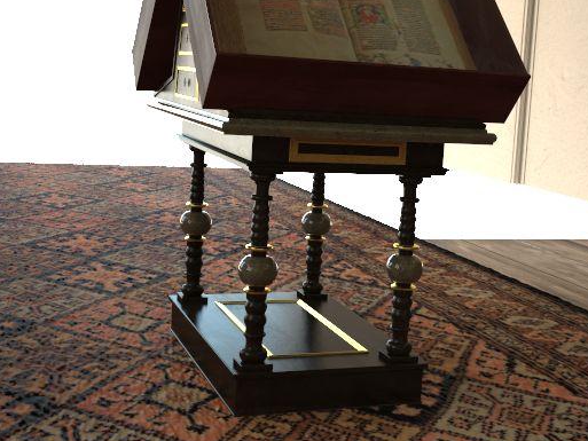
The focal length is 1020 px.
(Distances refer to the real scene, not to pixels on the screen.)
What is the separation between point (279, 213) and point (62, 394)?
17.6 ft

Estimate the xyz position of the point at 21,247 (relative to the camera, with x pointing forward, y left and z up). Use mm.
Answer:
(7242, 1862, -184)

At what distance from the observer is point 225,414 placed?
4.08 metres

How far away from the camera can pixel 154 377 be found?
4.51 meters

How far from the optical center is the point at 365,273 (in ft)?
22.9

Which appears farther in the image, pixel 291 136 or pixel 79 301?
pixel 79 301

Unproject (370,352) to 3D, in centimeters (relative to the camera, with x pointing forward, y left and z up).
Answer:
(439, -33, -57)

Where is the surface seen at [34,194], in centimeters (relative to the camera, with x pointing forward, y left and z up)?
(989, 242, 26)

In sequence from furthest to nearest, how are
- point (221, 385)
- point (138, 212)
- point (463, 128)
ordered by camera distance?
point (138, 212)
point (221, 385)
point (463, 128)

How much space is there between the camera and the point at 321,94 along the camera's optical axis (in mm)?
3753

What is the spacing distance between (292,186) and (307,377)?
7696mm

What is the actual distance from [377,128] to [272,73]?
49cm

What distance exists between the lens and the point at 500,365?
4880 millimetres

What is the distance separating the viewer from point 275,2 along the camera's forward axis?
377cm

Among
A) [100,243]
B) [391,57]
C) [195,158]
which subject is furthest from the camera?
[100,243]

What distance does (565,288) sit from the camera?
6.92 m

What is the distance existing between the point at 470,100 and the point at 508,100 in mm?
165

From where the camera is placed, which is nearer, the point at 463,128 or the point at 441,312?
the point at 463,128

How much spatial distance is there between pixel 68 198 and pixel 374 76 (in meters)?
6.49

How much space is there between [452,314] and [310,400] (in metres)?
1.95

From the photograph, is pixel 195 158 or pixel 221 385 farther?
pixel 195 158

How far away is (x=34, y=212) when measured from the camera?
29.0 ft

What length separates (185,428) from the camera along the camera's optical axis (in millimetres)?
3901
